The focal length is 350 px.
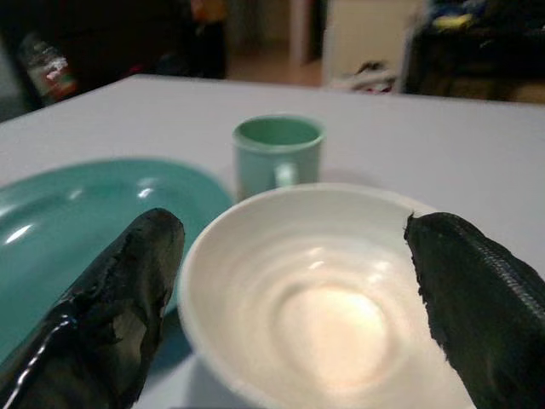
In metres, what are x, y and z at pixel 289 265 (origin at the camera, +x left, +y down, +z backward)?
(-0.011, 0.041, -0.218)

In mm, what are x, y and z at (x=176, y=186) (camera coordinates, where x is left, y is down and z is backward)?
(86, -13, -308)

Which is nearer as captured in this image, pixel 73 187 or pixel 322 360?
pixel 322 360

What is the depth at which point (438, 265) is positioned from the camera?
0.08 m

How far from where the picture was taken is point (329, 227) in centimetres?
22.6

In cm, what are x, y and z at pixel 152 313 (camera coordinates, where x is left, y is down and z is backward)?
(2.5, 2.3, -7.2)

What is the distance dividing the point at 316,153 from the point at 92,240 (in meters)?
0.19

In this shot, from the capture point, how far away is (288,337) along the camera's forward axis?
0.19 meters

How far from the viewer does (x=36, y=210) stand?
287 mm

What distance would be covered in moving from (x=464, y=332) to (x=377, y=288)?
0.463 feet

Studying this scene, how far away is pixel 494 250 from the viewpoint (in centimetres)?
7.0

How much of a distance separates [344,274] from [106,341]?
6.95 inches

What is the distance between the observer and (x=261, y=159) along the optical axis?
0.26 metres

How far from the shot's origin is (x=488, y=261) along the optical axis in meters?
0.07

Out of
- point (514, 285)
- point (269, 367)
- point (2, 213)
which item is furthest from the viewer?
point (2, 213)

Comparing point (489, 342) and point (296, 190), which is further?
point (296, 190)

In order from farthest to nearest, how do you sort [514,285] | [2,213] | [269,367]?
1. [2,213]
2. [269,367]
3. [514,285]

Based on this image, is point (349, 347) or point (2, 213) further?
point (2, 213)

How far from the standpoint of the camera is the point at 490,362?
6.7 cm

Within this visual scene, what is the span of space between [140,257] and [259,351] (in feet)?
0.42

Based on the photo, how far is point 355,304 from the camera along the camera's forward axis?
8.15 inches

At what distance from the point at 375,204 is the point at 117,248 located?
7.03 inches

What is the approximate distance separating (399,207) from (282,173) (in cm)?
8.7
